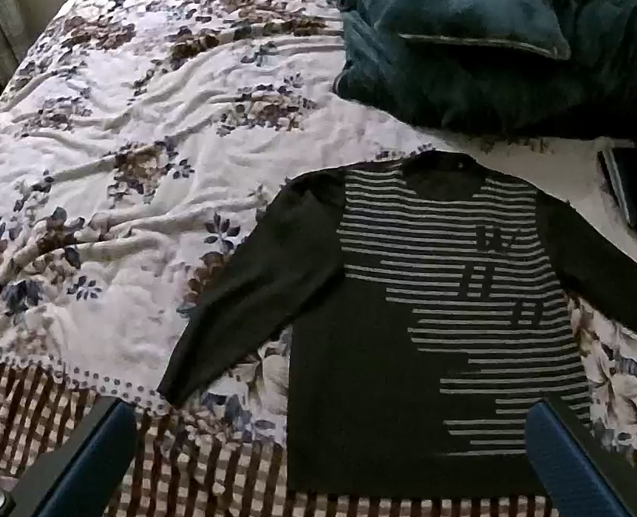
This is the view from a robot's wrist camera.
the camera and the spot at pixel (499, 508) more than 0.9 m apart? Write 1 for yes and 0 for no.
0

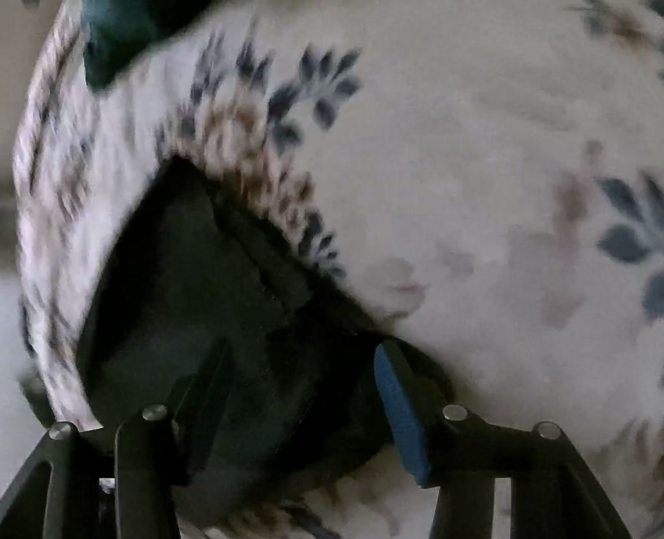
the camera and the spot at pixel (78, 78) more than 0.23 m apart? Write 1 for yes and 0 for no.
1

